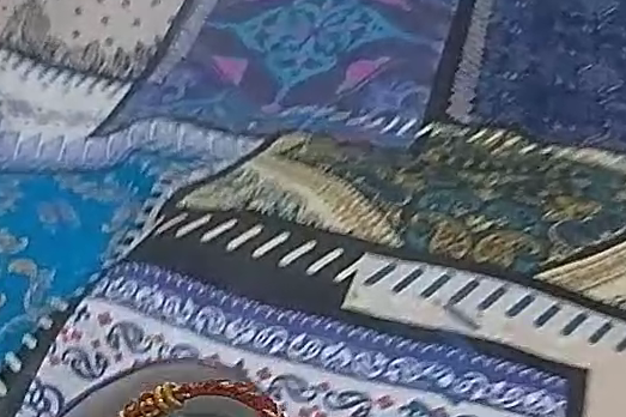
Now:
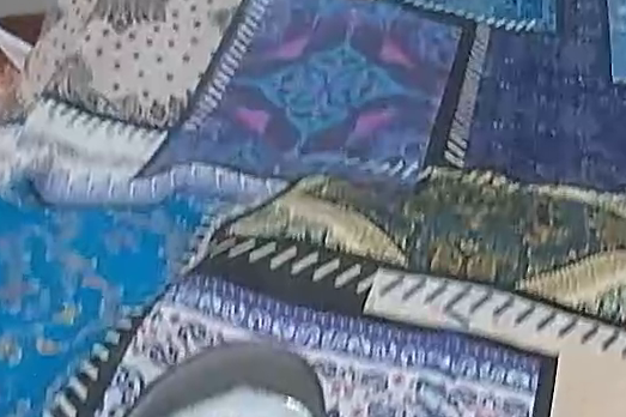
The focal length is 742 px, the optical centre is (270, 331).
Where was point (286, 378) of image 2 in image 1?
[234, 402]
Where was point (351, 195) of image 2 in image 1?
[334, 158]
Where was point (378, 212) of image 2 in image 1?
[366, 179]
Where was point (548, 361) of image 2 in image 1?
[577, 376]
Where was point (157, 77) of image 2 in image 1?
[123, 22]
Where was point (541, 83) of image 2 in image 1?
[558, 30]
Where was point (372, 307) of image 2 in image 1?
[354, 303]
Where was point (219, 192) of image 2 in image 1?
[181, 152]
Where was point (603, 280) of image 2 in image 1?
out of view
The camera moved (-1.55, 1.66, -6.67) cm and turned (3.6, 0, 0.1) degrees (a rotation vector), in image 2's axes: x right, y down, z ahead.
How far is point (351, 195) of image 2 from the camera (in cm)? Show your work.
Same point in image 1: (334, 158)
Lens distortion: small
Without the rotation = (334, 158) rotated by (-3.6, 0, -0.1) degrees = (333, 206)
Disparity in x = 333 - 351 = -18 px
Pixels from centre = 333 - 270 = 63 px
Depth = (focal length * move right - pixels from centre * move ahead) / disparity = (742 * (-1.55) - 63 * (-6.67)) / (-18) = (-1150.1 - (-420.21)) / (-18) = -729.89 / (-18) = 40.5 cm
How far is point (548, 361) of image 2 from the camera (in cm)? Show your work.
Same point in image 1: (577, 376)
Lens distortion: too large to triangulate
Depth by eye ≈ 29.1 cm
